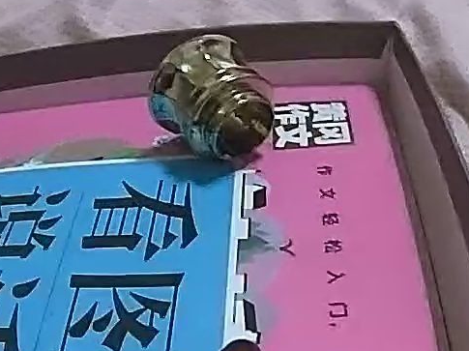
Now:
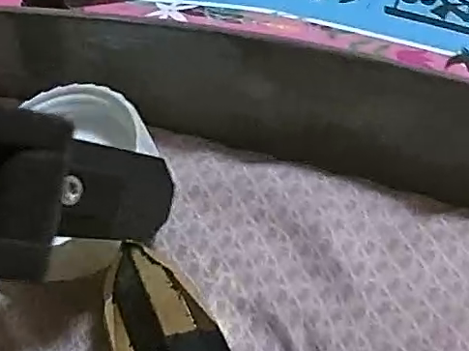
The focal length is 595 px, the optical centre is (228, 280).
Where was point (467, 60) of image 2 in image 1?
out of view
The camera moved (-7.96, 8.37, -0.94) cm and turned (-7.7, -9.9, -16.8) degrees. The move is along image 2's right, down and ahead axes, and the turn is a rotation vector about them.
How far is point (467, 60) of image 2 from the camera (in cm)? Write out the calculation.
In image 1: out of view, so can't triangulate
Estimated depth ~ 16.8 cm
